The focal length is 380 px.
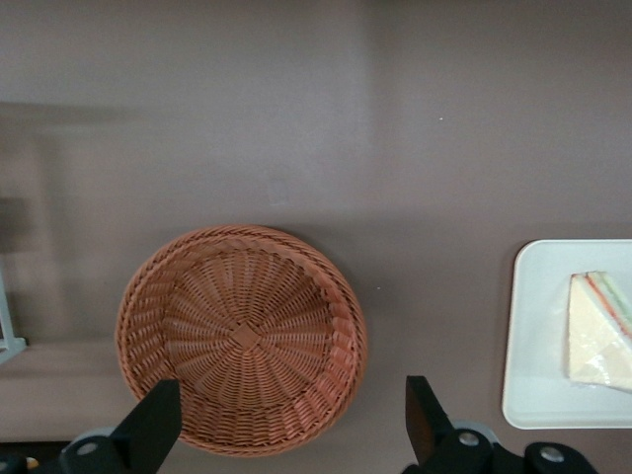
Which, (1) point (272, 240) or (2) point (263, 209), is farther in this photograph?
(2) point (263, 209)

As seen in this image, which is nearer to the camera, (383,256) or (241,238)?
(241,238)

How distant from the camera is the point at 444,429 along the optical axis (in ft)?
0.365

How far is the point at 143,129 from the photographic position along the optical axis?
46.3 centimetres

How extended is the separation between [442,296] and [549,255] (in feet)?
0.477

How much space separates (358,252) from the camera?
0.490m

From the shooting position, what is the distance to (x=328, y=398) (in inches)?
18.78

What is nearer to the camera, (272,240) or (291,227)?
(272,240)

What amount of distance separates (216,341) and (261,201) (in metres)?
0.189

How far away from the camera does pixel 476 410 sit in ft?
1.735

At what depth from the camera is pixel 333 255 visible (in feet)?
1.610

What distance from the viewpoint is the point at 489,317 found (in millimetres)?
506

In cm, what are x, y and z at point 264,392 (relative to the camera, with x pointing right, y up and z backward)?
(-7.3, -19.8, -50.6)

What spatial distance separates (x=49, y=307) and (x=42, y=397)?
5.16 inches

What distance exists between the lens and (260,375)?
1.644ft

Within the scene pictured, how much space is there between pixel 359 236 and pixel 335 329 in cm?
12.2

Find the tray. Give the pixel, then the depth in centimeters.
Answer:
[538,336], 50.9 centimeters

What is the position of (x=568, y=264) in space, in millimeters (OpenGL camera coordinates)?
(322, -28, -492)
